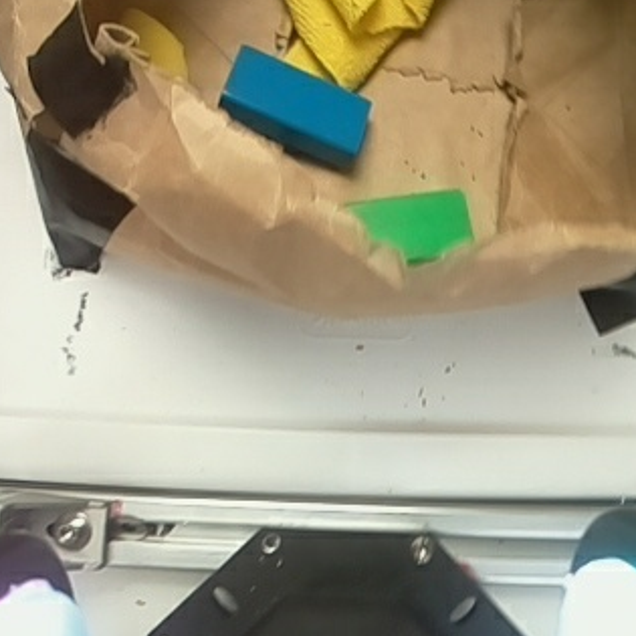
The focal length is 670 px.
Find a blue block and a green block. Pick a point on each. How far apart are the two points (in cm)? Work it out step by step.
Blue block: pixel (295, 108), depth ≈ 27.4 cm
Green block: pixel (425, 227), depth ≈ 27.8 cm
Difference across the image ≈ 7.3 cm
Depth difference = 27.8 - 27.4 = 0.4 cm
Distance = √(difference across the image² + depth difference²) = √(7.3² + 0.4²) = 7.3 cm
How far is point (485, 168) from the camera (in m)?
0.296
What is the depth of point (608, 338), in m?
0.284
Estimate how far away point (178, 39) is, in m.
0.300
